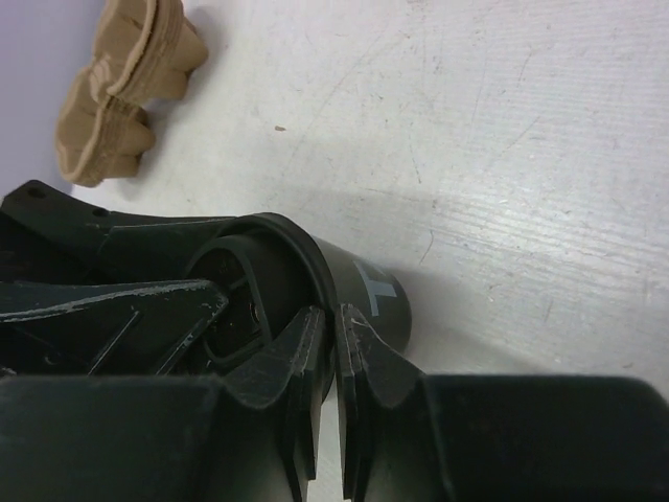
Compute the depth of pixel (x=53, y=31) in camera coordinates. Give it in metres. About 0.535 metres
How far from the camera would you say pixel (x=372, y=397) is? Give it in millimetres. About 66 millimetres
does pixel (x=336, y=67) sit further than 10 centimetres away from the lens Yes
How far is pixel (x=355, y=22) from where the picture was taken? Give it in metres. About 0.276 metres
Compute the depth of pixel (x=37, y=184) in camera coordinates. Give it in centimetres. About 20.6 centimetres
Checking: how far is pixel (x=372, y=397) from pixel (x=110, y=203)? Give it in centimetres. About 50.2 centimetres
